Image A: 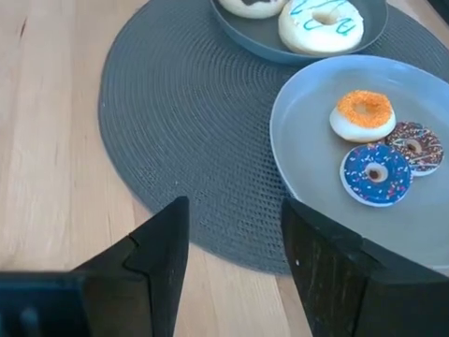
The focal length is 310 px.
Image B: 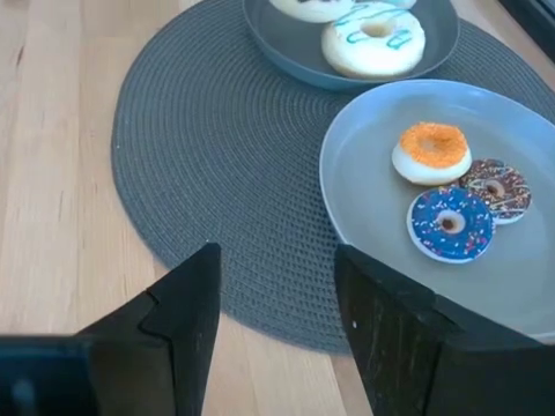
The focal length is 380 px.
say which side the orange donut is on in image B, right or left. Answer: right
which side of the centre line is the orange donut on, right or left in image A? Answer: right
